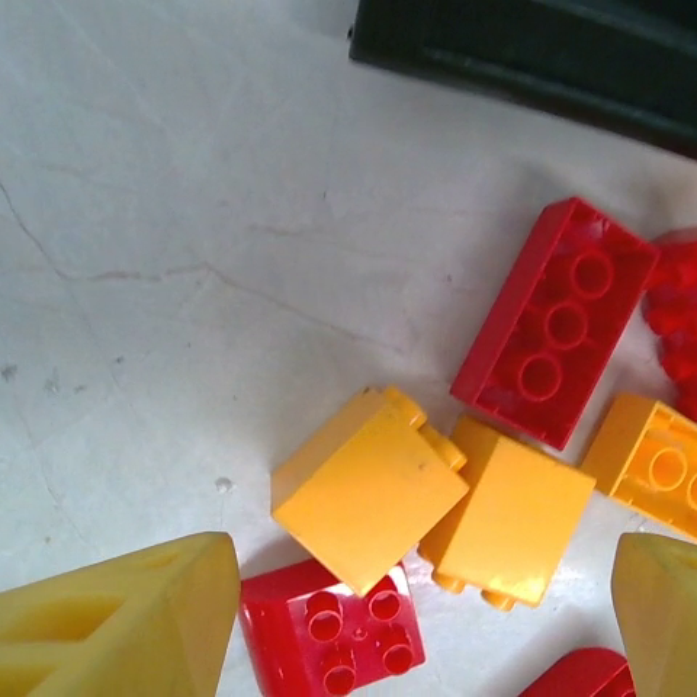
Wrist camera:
In tool coordinates, the vertical delta from the gripper's pointing axis to the red brick is 9 millimeters up.
Compared with the fingertips, the red brick sits off to the side by 37 millimeters to the right.
